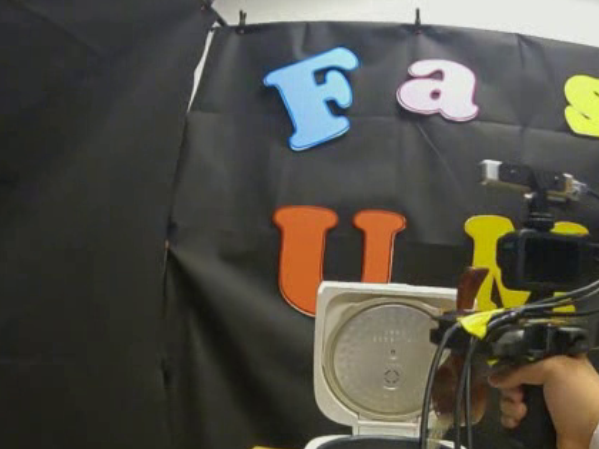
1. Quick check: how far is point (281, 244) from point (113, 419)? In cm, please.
59.6 centimeters
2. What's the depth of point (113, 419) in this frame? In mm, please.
838 millimeters
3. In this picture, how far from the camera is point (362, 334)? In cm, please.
61.0 centimeters
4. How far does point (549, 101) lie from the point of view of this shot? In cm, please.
105.0 centimeters
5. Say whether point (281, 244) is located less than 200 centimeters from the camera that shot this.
yes
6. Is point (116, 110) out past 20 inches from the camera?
yes
